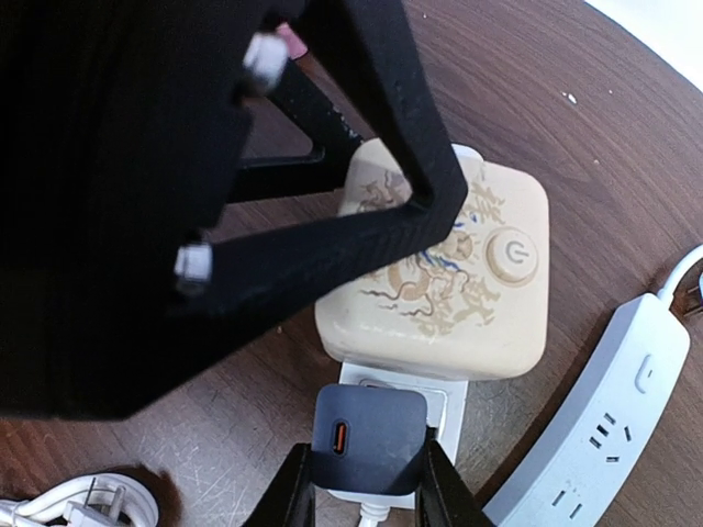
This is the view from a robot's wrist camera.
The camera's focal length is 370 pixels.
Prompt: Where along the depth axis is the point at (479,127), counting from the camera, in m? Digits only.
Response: 0.207

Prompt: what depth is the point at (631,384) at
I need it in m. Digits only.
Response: 0.133

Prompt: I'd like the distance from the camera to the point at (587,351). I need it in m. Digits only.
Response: 0.165

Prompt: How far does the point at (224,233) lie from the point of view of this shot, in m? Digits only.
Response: 0.185

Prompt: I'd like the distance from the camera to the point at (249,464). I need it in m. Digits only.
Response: 0.149

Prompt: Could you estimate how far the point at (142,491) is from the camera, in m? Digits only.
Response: 0.135

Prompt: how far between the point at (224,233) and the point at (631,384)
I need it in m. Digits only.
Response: 0.213

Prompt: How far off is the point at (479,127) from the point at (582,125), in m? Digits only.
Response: 0.081

